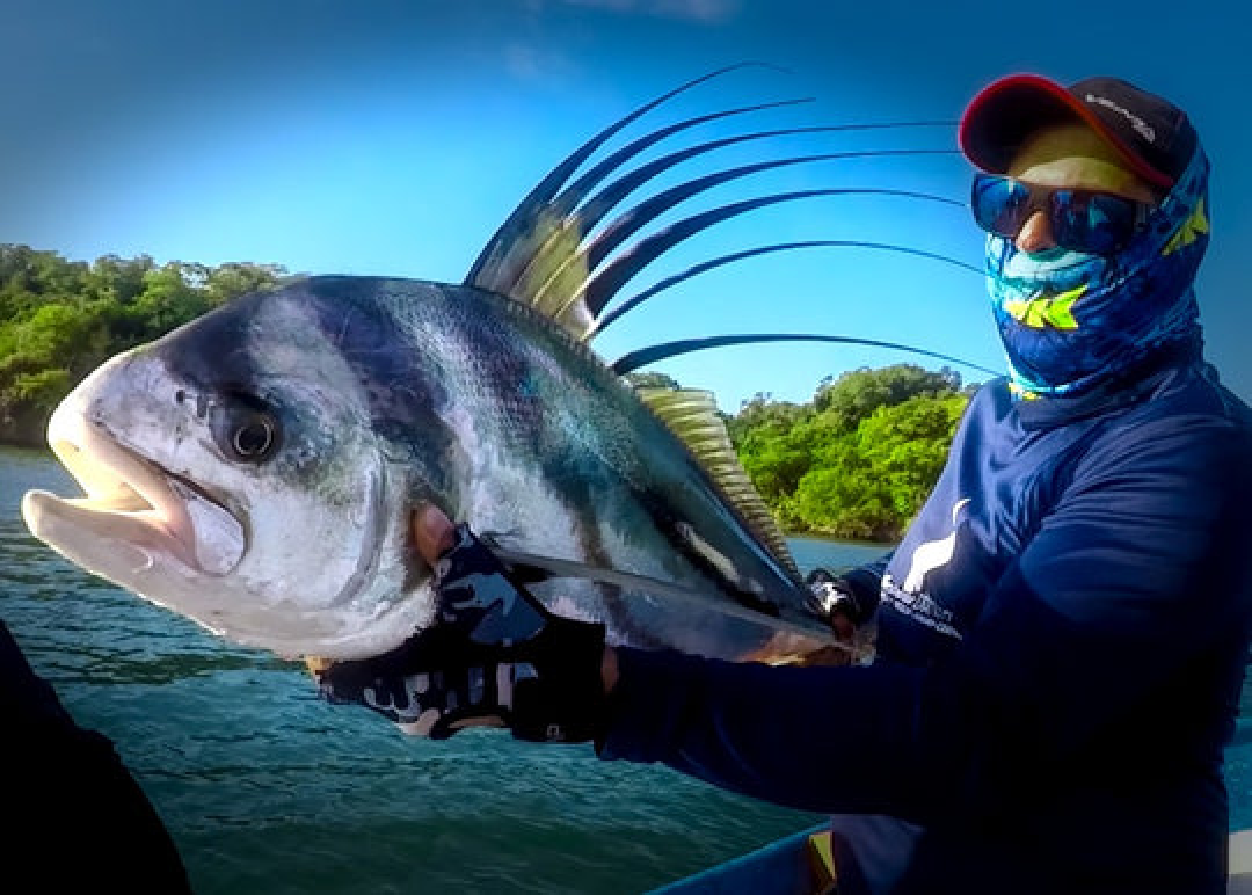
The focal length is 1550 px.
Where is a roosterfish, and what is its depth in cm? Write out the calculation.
Position in the image: (453, 427)
Edges: (22, 504), (947, 358)
Apparent size = √((947 - 22)² + (504 - 358)²) = 936 px
True size ≈ 60.2 cm
Depth = focal length · true size / apparent size = 1550 · 60.2 / 936 = 99.7 cm
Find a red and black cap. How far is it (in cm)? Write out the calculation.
Position in the image: (1090, 105)
Edges: (965, 112), (1195, 133)
Apparent size = √((1195 - 965)² + (133 - 112)²) = 231 px
True size ≈ 17.5 cm
Depth = focal length · true size / apparent size = 1550 · 17.5 / 231 = 117.4 cm
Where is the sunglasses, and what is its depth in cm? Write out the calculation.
Position in the image: (1060, 209)
Edges: (972, 198), (1139, 226)
Apparent size = √((1139 - 972)² + (226 - 198)²) = 169 px
True size ≈ 13.0 cm
Depth = focal length · true size / apparent size = 1550 · 13.0 / 169 = 119.2 cm
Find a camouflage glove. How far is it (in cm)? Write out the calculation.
Position in the image: (483, 661)
Edges: (323, 671), (599, 661)
Apparent size = √((599 - 323)² + (671 - 661)²) = 276 px
True size ≈ 16.8 cm
Depth = focal length · true size / apparent size = 1550 · 16.8 / 276 = 94.3 cm
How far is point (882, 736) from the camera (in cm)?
99.5
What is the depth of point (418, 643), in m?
0.95
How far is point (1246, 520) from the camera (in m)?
1.02
